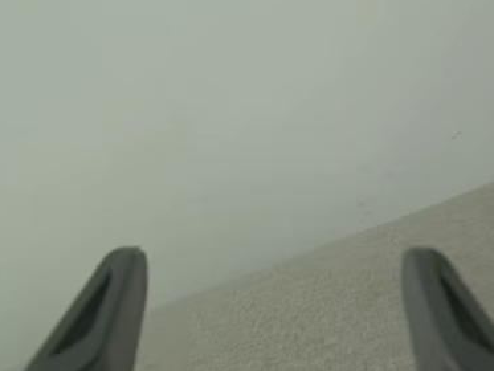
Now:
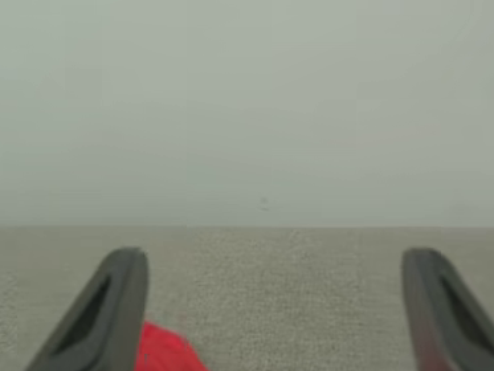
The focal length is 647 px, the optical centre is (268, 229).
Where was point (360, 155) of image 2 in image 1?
[437, 124]
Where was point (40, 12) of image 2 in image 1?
[93, 116]
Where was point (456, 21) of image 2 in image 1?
out of view
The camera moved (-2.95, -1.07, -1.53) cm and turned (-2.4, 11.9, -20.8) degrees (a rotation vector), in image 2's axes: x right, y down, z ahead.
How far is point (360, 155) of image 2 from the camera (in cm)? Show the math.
Same point in image 1: (437, 124)
Lens distortion: small
Without the rotation = (437, 124) rotated by (2.4, -11.9, 20.8) degrees = (332, 142)
Parallax in x = 332 − 360 = -28 px
Pixels from centre = 332 − 268 = 64 px
Depth = (focal length × move right − pixels from centre × move ahead) ÷ parallax = (647 × (-2.95) − 64 × (-1.53)) ÷ (-28) = (-1908.65 − (-97.92)) ÷ (-28) = -1810.73 ÷ (-28) = 64.7 cm
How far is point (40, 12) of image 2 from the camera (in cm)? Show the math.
Same point in image 1: (93, 116)
Lens distortion: small
Without the rotation = (93, 116) rotated by (2.4, -11.9, 20.8) degrees = (2, -7)
Parallax in x = 2 − 40 = -38 px
Pixels from centre = 2 − 268 = -266 px
Depth = (focal length × move right − pixels from centre × move ahead) ÷ parallax = (647 × (-2.95) − (-266) × (-1.53)) ÷ (-38) = (-1908.65 − 406.98) ÷ (-38) = -2315.63 ÷ (-38) = 60.9 cm
